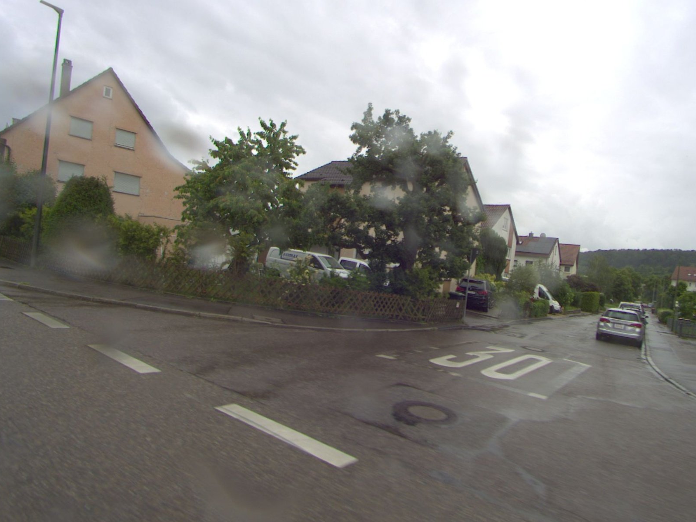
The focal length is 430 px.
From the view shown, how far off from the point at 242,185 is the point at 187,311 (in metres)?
8.09

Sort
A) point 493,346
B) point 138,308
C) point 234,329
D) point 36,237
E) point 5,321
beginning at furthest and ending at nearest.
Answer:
point 36,237 → point 493,346 → point 138,308 → point 234,329 → point 5,321

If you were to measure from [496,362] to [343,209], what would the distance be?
24.1 feet

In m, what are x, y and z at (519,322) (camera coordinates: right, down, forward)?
(9.47, 3.30, 23.09)

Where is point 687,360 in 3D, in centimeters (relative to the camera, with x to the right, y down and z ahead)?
(1193, 335, 1430)

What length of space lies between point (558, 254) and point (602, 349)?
53124 mm

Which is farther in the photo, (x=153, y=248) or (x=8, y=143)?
(x=8, y=143)

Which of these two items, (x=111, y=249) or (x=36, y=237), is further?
(x=36, y=237)

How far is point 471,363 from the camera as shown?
27.5 ft

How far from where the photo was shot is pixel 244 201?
52.0 feet

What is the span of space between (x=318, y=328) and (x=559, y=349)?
25.1 ft

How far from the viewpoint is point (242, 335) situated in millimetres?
8704

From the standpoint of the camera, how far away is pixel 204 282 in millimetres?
12284

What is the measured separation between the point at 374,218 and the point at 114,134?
20.2 metres

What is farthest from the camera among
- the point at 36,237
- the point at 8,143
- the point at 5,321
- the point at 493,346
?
the point at 8,143

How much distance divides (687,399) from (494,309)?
1884 centimetres

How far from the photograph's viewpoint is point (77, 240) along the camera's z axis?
544 inches

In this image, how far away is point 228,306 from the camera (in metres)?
11.9

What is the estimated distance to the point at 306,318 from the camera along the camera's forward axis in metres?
12.4

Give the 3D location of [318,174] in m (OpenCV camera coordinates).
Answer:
(-2.15, -6.20, 32.30)

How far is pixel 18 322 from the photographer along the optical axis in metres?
7.34

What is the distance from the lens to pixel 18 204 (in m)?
17.5

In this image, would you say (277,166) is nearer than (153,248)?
No
